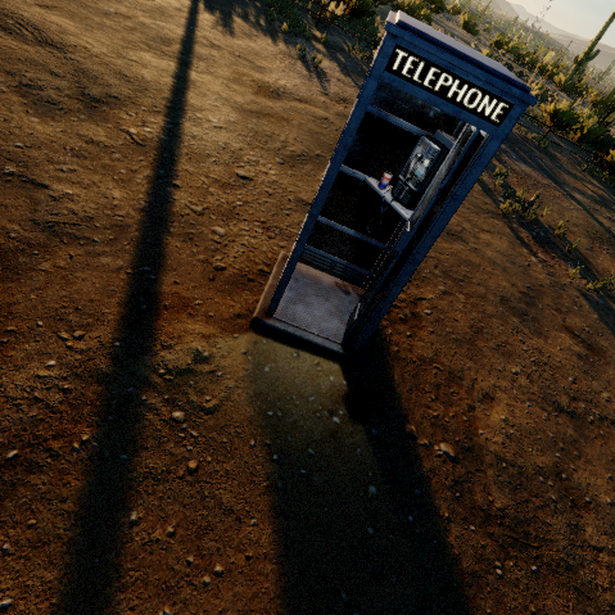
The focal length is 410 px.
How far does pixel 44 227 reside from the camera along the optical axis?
3913mm

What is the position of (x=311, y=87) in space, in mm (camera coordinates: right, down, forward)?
(120, -5525, 9910)

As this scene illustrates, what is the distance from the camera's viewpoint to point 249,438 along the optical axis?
3.23 m

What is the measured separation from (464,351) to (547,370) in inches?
51.9

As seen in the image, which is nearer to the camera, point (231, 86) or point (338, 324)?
point (338, 324)

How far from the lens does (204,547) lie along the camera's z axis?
2663 mm

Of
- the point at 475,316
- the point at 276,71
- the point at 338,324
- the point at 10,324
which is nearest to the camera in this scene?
the point at 10,324

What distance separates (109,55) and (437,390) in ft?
24.1

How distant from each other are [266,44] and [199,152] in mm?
7388

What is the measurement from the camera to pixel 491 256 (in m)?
7.00

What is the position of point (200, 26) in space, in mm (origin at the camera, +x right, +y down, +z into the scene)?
(-2598, -6953, 9828)

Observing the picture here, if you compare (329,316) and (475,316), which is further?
(475,316)

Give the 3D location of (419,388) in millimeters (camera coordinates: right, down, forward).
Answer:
(1146, 802, 4161)

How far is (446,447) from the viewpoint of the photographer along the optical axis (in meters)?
3.75

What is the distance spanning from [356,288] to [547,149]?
16.8 m

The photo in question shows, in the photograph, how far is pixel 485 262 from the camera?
6760 millimetres

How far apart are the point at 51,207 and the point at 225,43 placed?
25.6 ft

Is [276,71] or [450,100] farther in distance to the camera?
[276,71]

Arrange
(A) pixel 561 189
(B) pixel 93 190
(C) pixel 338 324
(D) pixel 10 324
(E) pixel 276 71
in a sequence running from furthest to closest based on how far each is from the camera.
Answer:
(A) pixel 561 189, (E) pixel 276 71, (B) pixel 93 190, (C) pixel 338 324, (D) pixel 10 324

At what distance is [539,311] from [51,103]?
7.52 m

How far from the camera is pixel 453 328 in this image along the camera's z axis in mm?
5109

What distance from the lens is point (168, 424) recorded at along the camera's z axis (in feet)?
10.1

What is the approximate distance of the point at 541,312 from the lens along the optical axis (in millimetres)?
6294
